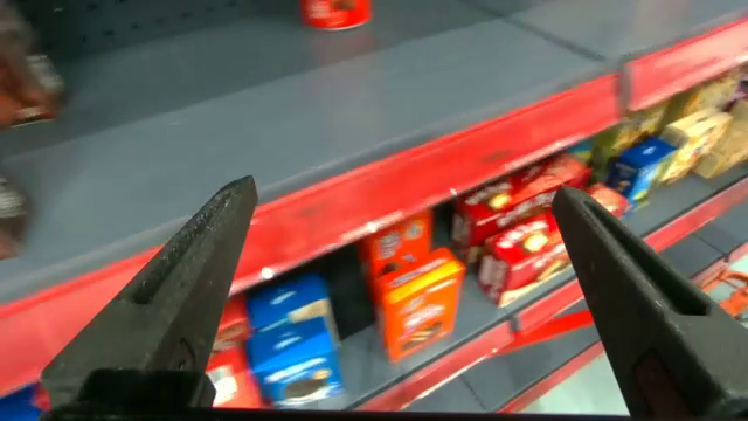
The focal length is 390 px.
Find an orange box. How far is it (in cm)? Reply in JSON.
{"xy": [399, 244], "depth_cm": 54.5}
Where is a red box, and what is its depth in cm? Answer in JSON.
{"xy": [516, 198], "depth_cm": 61.4}
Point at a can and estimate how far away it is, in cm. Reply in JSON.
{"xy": [329, 21], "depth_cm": 36.2}
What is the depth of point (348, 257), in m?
0.639
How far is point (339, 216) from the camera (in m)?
0.241
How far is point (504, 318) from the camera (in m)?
0.595
